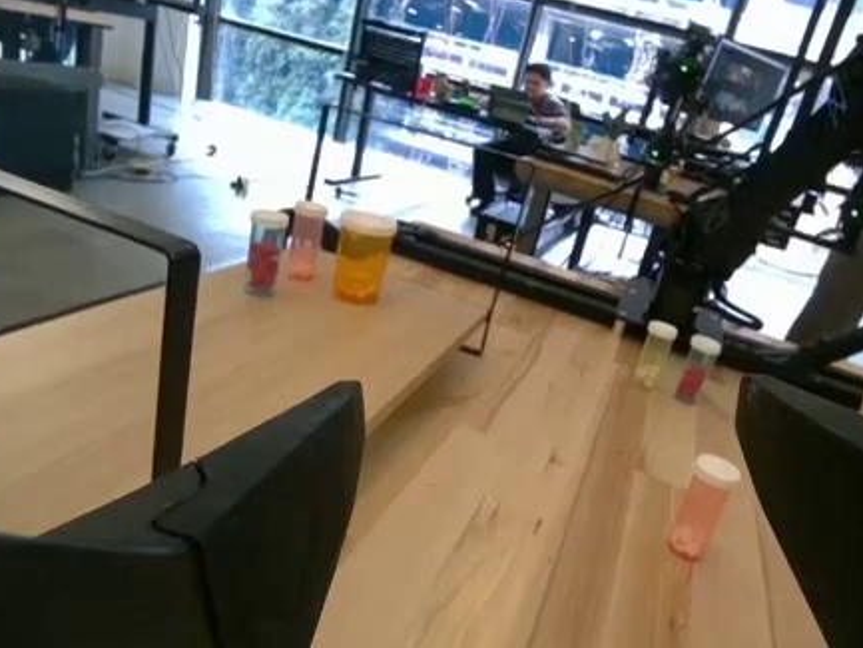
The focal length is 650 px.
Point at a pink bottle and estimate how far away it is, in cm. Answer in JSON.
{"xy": [712, 481], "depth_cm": 38.0}
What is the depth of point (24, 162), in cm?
296.7
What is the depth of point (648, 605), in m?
0.34
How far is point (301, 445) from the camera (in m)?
0.08
